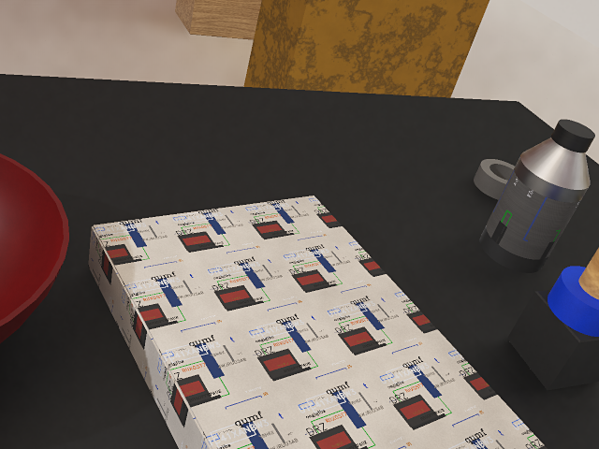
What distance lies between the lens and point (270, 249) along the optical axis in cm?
44.5

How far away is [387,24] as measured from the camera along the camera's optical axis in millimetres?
2389

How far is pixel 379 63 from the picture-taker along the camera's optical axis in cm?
248.2

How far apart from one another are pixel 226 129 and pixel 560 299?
346 millimetres

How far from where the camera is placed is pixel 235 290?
403 millimetres

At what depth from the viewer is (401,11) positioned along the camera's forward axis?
2.380 m

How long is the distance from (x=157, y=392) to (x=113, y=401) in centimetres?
2.4

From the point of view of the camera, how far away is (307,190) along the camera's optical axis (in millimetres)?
582

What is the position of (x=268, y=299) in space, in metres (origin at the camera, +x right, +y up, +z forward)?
(-0.019, -0.046, 0.403)

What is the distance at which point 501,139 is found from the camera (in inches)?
30.76

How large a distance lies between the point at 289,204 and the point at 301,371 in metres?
0.163

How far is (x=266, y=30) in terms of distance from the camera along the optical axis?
99.00 inches

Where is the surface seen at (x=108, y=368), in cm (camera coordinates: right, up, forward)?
(-10.7, -8.1, 37.6)

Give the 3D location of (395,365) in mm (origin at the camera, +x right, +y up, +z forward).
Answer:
(56, -82, 383)

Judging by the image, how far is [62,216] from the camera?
38.0cm

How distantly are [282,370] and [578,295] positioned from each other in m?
0.203
